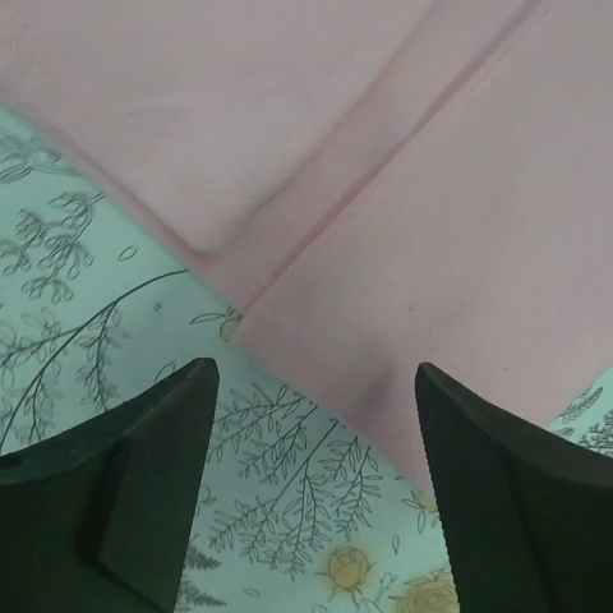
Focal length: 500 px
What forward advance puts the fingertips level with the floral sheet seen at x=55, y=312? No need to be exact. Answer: roughly 2 cm
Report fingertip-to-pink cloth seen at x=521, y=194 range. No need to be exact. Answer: roughly 9 cm
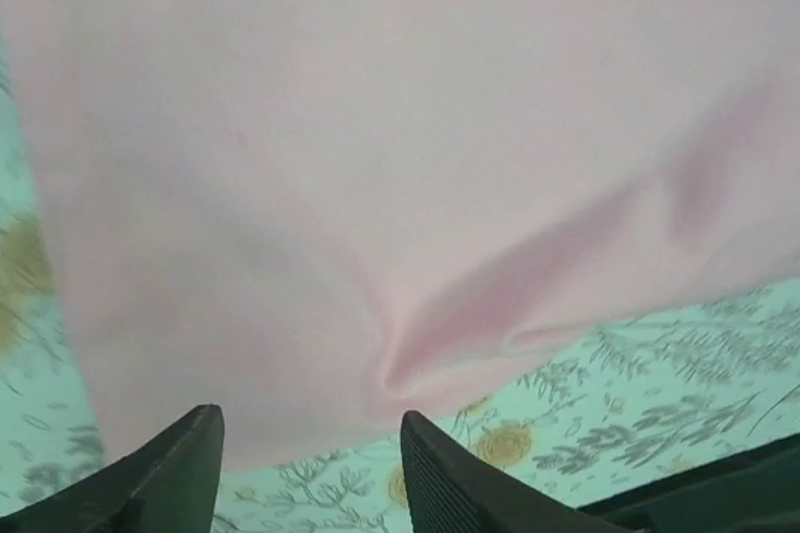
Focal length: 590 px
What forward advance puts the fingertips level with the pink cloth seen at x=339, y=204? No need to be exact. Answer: roughly 10 cm
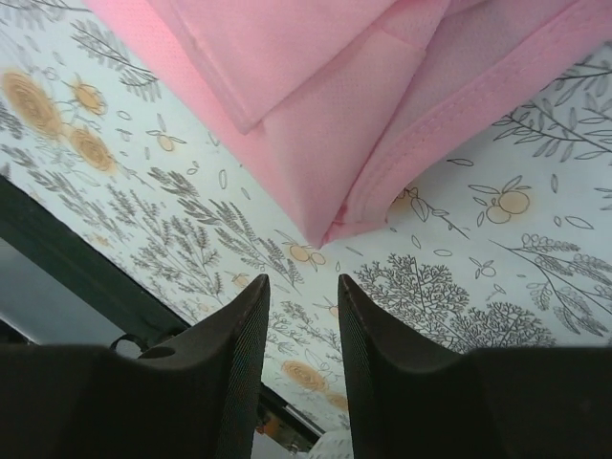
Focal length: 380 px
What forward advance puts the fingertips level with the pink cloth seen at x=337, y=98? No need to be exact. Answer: roughly 3 cm
